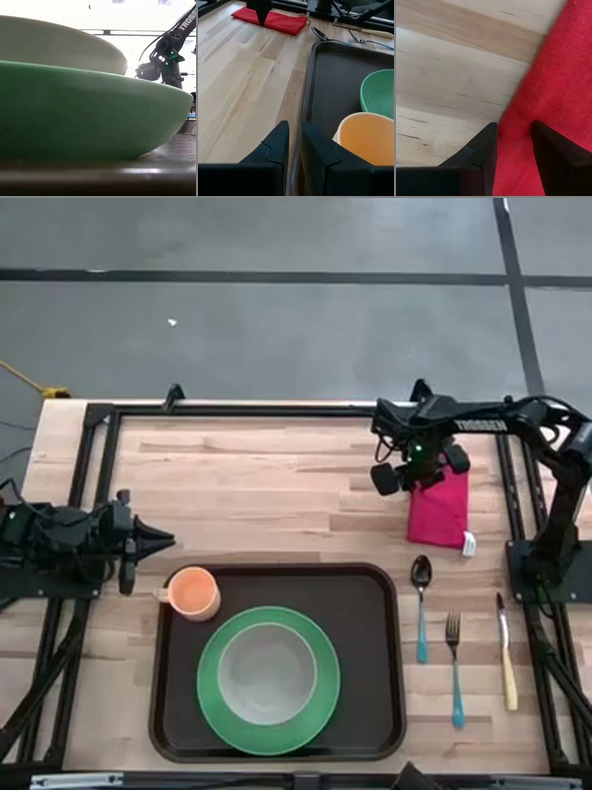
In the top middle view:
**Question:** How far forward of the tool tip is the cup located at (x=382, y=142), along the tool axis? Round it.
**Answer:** 6 centimeters from the fingertips.

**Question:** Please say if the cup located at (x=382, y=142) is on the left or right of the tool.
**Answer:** For the cup located at (x=382, y=142), it's right.

